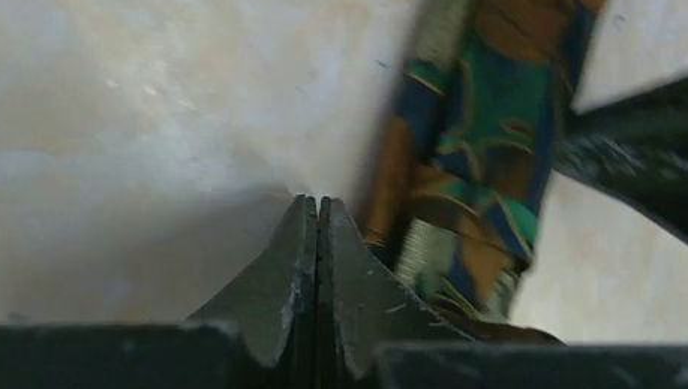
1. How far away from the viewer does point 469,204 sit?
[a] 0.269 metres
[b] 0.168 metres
[b]
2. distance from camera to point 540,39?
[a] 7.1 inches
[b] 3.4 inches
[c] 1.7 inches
[a]
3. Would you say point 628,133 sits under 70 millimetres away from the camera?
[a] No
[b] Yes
[a]
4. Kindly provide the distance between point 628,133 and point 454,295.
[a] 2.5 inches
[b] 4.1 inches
[a]
